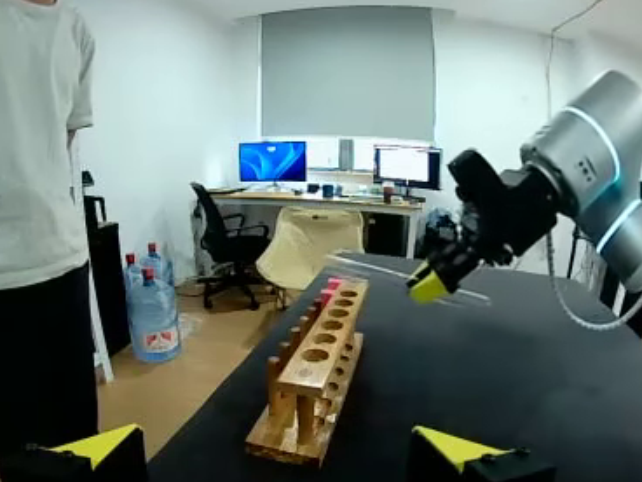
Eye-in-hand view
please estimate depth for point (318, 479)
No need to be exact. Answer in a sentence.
Point (318, 479) lies at roughly 25 cm from the camera.
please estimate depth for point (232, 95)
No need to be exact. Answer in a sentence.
Point (232, 95) lies at roughly 308 cm from the camera.
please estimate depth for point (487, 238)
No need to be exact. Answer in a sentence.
Point (487, 238) lies at roughly 34 cm from the camera.
